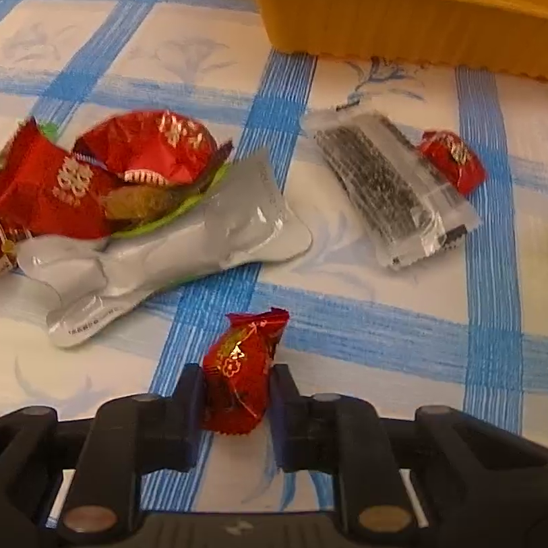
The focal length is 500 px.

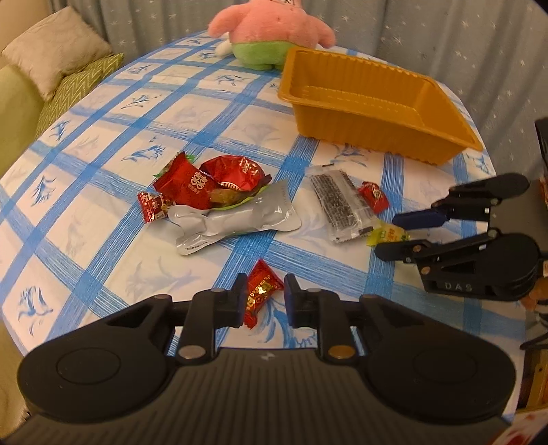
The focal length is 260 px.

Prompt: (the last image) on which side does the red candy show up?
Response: Right

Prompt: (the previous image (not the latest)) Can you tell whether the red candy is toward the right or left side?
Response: Left

